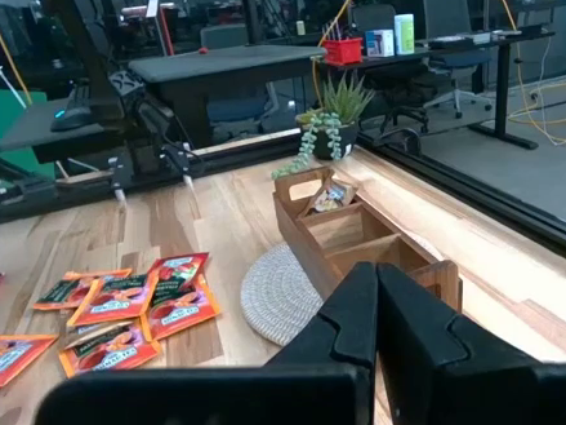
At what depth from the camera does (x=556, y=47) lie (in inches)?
176.36

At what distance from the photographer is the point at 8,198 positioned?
0.533 meters

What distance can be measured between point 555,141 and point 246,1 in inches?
102.28

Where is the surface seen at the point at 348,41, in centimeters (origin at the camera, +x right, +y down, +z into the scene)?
(37.1, -95.6, 229.0)

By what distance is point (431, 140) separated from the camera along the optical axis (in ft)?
10.951

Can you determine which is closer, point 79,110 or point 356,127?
point 79,110

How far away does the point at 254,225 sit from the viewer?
1.782ft

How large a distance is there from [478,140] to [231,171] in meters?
2.995

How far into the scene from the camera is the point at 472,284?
356 millimetres

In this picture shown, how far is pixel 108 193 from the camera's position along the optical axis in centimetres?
72.6

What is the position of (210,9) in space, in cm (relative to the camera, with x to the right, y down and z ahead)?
(-45.4, -130.0, 272.9)

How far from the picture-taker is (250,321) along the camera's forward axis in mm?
367

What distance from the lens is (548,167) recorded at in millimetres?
2514

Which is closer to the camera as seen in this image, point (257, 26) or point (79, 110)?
point (79, 110)

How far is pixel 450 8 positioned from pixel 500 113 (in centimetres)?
100.3

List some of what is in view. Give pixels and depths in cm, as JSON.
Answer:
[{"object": "round woven mat", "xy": [288, 290], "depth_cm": 39.4}]

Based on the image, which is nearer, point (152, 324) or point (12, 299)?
point (152, 324)

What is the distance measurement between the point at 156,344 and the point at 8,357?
0.434ft
